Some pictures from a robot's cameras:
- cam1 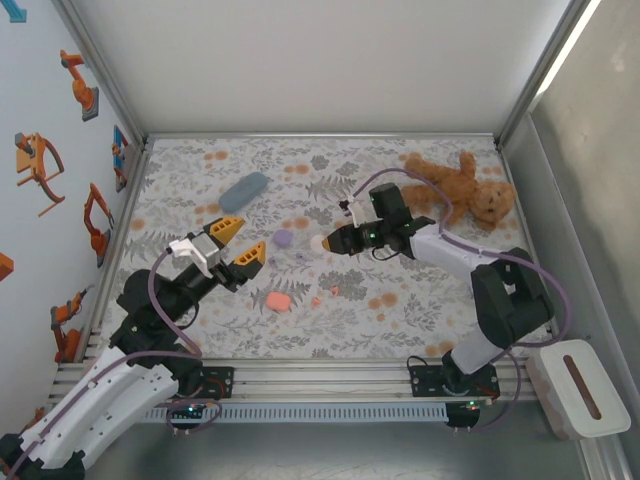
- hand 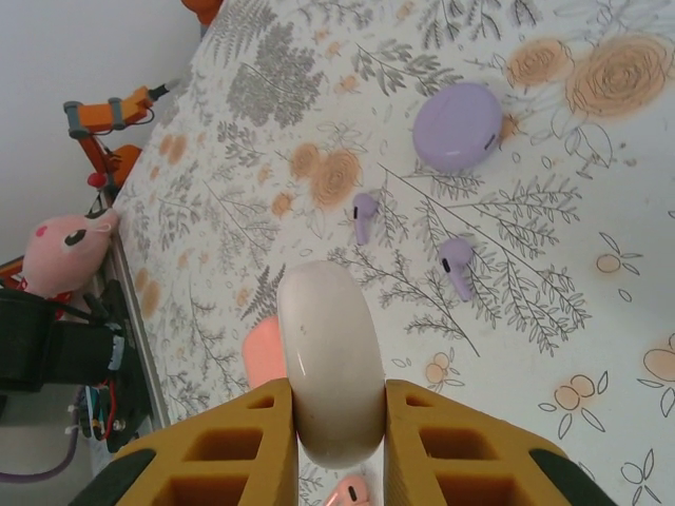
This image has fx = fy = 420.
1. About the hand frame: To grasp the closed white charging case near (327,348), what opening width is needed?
Something like 0.019 m.
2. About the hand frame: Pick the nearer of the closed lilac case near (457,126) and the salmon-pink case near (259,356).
The closed lilac case is closer.
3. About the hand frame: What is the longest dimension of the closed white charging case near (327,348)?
I'd say 0.044 m.
